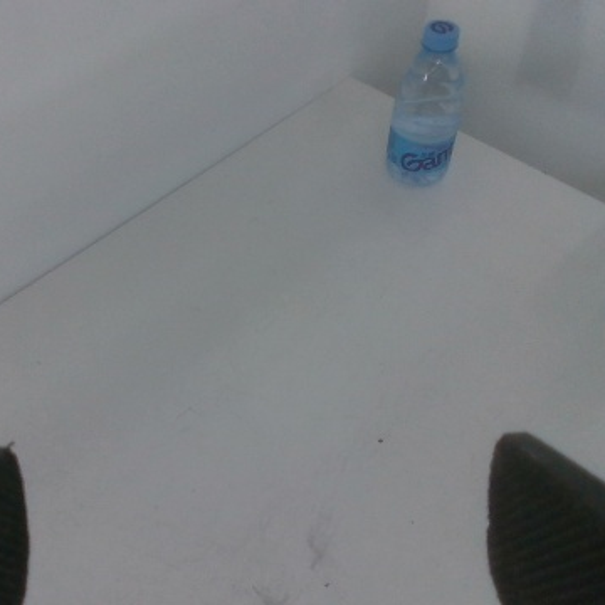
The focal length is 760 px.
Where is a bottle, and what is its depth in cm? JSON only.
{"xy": [426, 116], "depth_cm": 71.1}
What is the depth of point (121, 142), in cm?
70.0
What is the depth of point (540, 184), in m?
0.783
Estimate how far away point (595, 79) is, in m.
0.855
